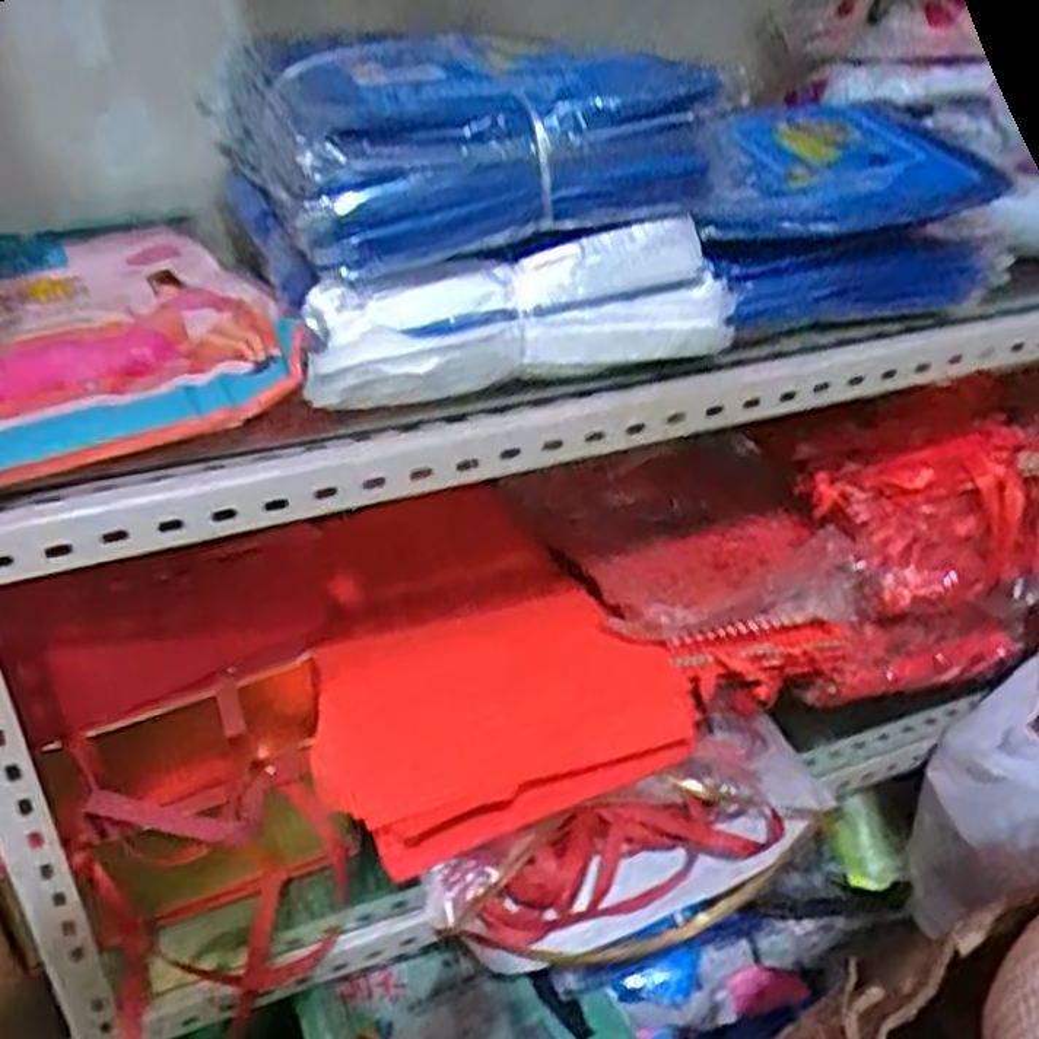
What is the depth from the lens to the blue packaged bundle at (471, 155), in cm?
57.3
